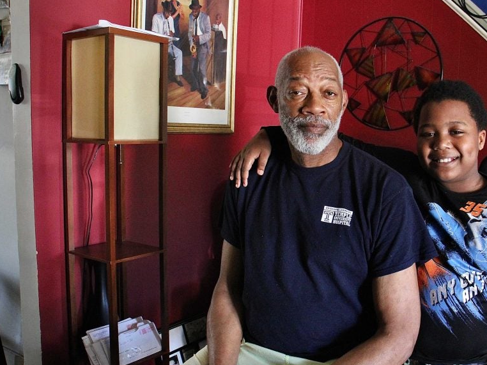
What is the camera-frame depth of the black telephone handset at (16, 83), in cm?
190.9
